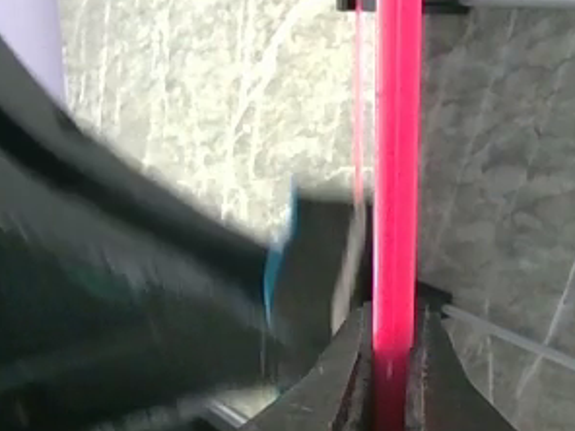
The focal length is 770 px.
is the surface at (222, 230) more distant from the lens than the surface at (515, 142)
Return JSON.
=> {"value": false}
The surface at (127, 78) to the surface at (76, 49), how far? Give it in mm. No need to be exact. Return JSON.
=> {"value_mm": 119}
Does the surface at (127, 78) fall at a range of less than 870 millimeters from the camera? Return JSON.
=> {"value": true}
The surface at (68, 369) — depth? Give it in mm. No need to be exact. Return JSON.
=> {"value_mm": 177}
Let me check the distance from the surface at (68, 369) to the surface at (222, 230). Give it in mm. No need to be exact. Return JSON.
=> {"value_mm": 45}
What is the range offset of the surface at (76, 49) behind the surface at (393, 183)? Give it in mm. No need to be exact. Return JSON.
=> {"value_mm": 668}
How far from the camera would you say the surface at (298, 107) is? Give it in mm. No need to be exact. Return JSON.
=> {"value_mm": 472}
